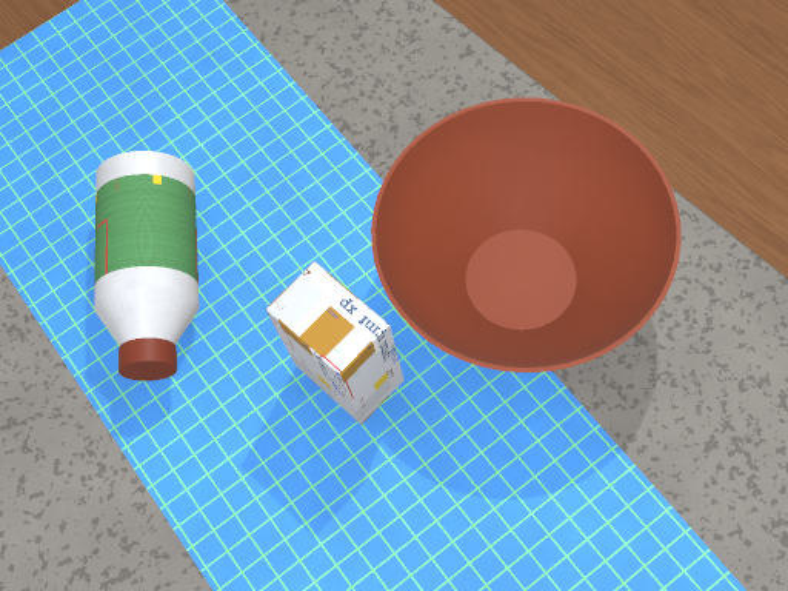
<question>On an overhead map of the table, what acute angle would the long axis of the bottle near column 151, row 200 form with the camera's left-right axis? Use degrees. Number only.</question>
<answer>84</answer>
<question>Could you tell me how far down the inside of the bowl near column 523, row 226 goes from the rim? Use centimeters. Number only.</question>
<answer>6</answer>
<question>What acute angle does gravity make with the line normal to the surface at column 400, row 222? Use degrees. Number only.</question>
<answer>58</answer>
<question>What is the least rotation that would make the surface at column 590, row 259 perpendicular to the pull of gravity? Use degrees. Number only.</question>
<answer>49</answer>
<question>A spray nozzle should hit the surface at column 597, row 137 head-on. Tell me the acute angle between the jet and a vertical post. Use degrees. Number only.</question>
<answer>63</answer>
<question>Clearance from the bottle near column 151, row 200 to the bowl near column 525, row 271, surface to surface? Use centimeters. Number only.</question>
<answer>11</answer>
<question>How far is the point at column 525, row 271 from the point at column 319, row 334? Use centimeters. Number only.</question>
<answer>15</answer>
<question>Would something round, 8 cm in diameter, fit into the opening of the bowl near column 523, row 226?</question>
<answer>Yep.</answer>
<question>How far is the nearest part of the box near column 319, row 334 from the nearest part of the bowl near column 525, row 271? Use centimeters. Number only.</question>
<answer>1</answer>
